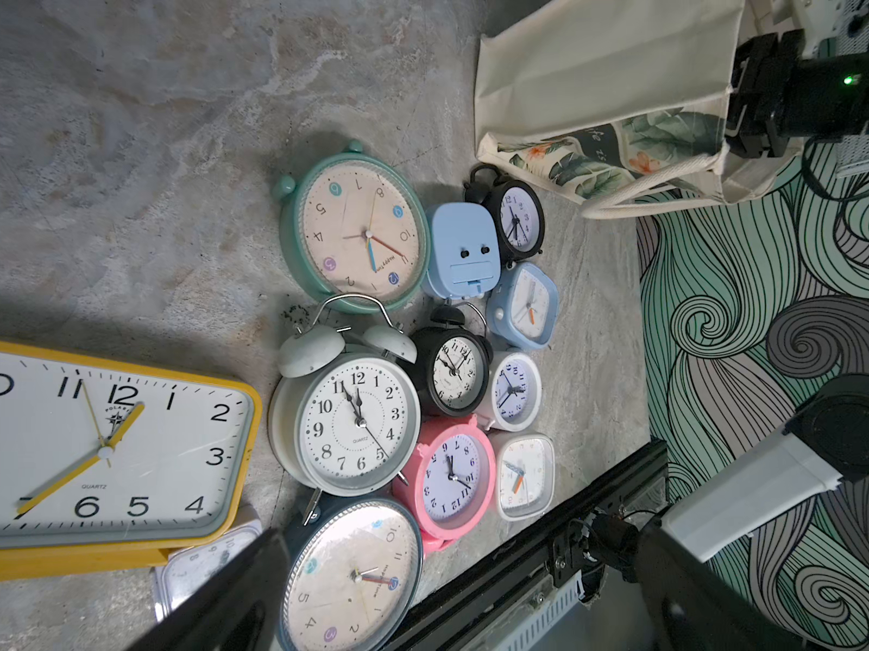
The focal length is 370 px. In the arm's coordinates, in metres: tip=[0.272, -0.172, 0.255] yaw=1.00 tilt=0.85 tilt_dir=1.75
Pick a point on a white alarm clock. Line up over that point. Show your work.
White alarm clock: pixel (345, 403)
Going straight down, the gripper lands at: (260, 419)
Offset right in the picture ≈ 0.051 m
Offset up in the picture ≈ 0.011 m
Picture right, in the arm's axes = (cos(yaw), sin(yaw)) = (cos(1.00), sin(1.00)) = (0.540, 0.841)
Picture up, in the arm's axes = (-sin(yaw), cos(yaw)) = (-0.841, 0.540)
Move = offset right · picture right + offset up · picture up = 0.051 · (0.540, 0.841) + 0.011 · (-0.841, 0.540) = (0.018, 0.049) m
Goal = tip + move = (0.272, -0.172) + (0.018, 0.049) = (0.290, -0.123) m
Distance to move = √(0.018² + 0.049²) = 0.052 m
Lined up already (within 0.02 m)? 0.052 ≥ 0.02, so no
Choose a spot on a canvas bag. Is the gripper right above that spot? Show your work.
Canvas bag: pixel (602, 93)
Going straight down, the gripper lands at: (260, 419)
Offset right in the picture ≈ 0.232 m
Offset up in the picture ≈ 0.266 m
Picture right, in the arm's axes = (cos(yaw), sin(yaw)) = (cos(1.00), sin(1.00)) = (0.540, 0.841)
Picture up, in the arm's axes = (-sin(yaw), cos(yaw)) = (-0.841, 0.540)
Move = offset right · picture right + offset up · picture up = 0.232 · (0.540, 0.841) + 0.266 · (-0.841, 0.540) = (-0.098, 0.339) m
Goal = tip + move = (0.272, -0.172) + (-0.098, 0.339) = (0.174, 0.167) m
Distance to move = √((-0.098)² + 0.339²) = 0.353 m
Lined up (within 0.02 m)? 0.353 ≥ 0.02, so no
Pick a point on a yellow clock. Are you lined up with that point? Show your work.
Yellow clock: pixel (98, 453)
Going straight down, the gripper lands at: (260, 419)
Offset right in the picture ≈ -0.087 m
Offset up in the picture ≈ -0.005 m
Picture right, in the arm's axes = (cos(yaw), sin(yaw)) = (cos(1.00), sin(1.00)) = (0.540, 0.841)
Picture up, in the arm's axes = (-sin(yaw), cos(yaw)) = (-0.841, 0.540)
Move = offset right · picture right + offset up · picture up = -0.087 · (0.540, 0.841) + (-0.005) · (-0.841, 0.540) = (-0.043, -0.076) m
Goal = tip + move = (0.272, -0.172) + (-0.043, -0.076) = (0.229, -0.248) m
Distance to move = √((-0.043)² + (-0.076)²) = 0.087 m
Lined up (within 0.02 m)? 0.087 ≥ 0.02, so no
